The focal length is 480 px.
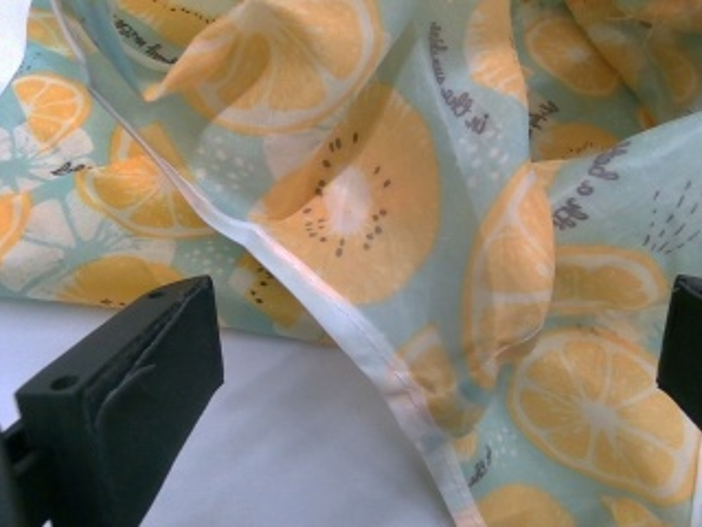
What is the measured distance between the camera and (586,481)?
0.367 ft

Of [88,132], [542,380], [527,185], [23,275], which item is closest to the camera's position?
[527,185]

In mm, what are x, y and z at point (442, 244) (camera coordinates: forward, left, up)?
(72, -14, 3)

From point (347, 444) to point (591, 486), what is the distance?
0.067 metres

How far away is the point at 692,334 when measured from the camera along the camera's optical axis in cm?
7.0

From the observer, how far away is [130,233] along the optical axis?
138 mm

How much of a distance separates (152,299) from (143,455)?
0.025m

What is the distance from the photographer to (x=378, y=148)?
0.078 m

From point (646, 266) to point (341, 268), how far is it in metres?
0.048

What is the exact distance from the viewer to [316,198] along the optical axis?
0.269ft

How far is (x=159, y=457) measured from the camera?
71mm

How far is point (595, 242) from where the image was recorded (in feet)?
0.246

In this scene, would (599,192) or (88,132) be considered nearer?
(599,192)

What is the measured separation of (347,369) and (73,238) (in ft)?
0.281

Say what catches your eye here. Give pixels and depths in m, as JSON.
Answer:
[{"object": "bag", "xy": [455, 207], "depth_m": 0.070}]

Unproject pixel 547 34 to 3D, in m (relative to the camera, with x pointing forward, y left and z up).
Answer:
(0.183, -0.079, 0.092)

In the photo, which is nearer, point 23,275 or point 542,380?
point 542,380

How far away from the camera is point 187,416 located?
0.080 metres
